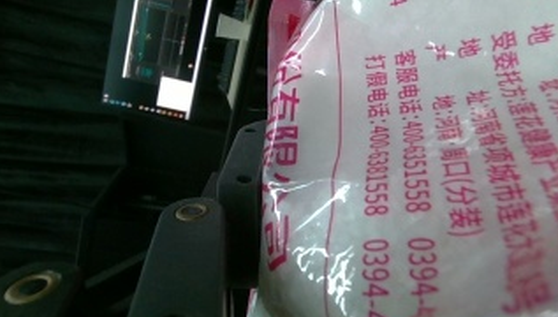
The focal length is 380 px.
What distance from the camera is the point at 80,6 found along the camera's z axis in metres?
1.910

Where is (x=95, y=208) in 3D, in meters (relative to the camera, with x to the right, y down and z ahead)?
(-0.735, 0.203, 1.602)

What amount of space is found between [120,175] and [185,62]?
670 millimetres

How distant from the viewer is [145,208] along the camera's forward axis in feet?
6.088

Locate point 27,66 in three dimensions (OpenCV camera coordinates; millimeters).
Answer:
(-1233, -456, 1962)

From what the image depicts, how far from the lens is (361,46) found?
10.4cm

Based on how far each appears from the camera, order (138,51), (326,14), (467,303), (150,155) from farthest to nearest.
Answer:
(150,155) → (138,51) → (326,14) → (467,303)

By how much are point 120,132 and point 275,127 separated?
2.151 metres

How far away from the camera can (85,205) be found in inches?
85.16

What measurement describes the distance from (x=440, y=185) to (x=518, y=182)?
0.048ft

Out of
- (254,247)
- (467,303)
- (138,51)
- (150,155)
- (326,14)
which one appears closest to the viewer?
(467,303)

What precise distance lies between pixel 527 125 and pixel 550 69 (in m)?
0.017

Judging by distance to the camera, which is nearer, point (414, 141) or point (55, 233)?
point (414, 141)

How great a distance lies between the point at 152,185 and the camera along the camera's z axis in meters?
2.052

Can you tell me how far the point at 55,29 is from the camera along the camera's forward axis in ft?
6.327

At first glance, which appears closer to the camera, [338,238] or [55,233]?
[338,238]

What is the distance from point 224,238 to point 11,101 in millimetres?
2355

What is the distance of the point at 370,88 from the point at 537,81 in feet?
0.127

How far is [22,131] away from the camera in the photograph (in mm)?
2042

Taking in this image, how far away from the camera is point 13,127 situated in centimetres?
203.2

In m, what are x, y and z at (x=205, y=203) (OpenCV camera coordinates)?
(-0.016, 0.010, 0.084)

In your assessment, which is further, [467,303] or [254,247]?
[254,247]

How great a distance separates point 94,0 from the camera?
75.21 inches
